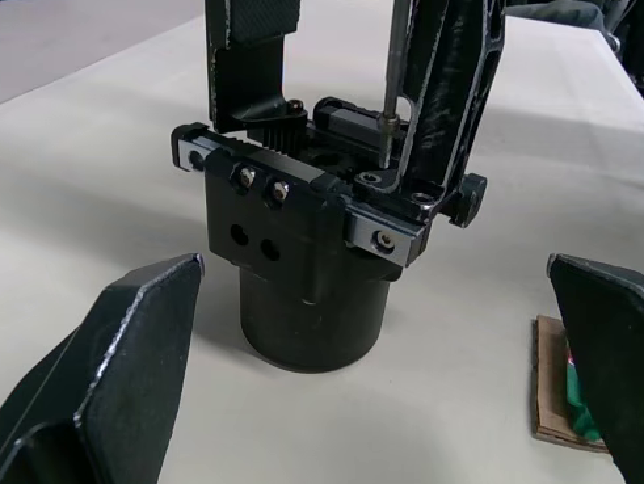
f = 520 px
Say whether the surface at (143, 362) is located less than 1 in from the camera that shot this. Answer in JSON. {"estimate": false}
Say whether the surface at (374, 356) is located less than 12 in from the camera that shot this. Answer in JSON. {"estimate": true}
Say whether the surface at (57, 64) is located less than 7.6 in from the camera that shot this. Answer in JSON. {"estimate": false}
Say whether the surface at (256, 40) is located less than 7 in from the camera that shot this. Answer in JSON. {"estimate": true}
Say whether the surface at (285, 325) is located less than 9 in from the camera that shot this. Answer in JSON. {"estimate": true}
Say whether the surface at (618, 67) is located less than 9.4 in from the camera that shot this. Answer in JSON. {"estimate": false}
